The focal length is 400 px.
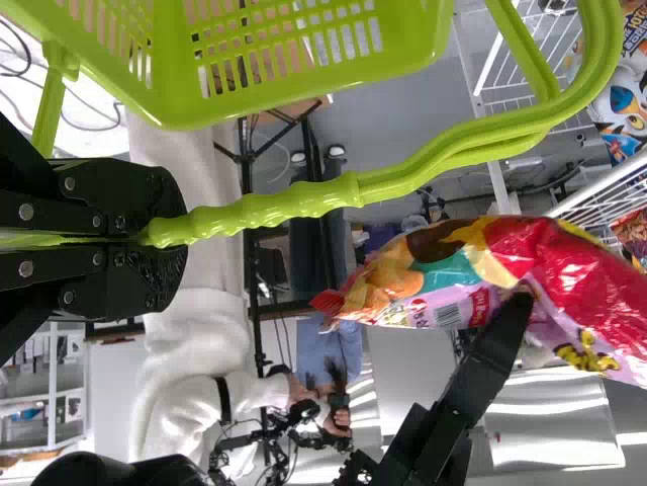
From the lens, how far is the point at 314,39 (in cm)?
33.7

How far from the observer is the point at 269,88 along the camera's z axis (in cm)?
34.2

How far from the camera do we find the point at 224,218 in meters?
0.149

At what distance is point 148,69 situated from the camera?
0.317 m

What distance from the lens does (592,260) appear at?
0.214 metres

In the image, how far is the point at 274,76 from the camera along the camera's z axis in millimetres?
342

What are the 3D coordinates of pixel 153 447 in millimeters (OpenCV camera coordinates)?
(-384, 471, 892)

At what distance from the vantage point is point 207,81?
353 millimetres

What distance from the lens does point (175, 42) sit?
1.119ft

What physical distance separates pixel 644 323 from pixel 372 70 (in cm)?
26.1

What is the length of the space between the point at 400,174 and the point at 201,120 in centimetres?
24.8

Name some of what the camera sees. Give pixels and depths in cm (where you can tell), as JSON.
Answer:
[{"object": "basket", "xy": [303, 61], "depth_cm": 34.0}, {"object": "snack", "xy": [455, 273]}]

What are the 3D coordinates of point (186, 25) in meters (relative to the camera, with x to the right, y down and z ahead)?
(-0.121, -0.189, 0.348)

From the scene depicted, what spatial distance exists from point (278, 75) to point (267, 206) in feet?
0.767
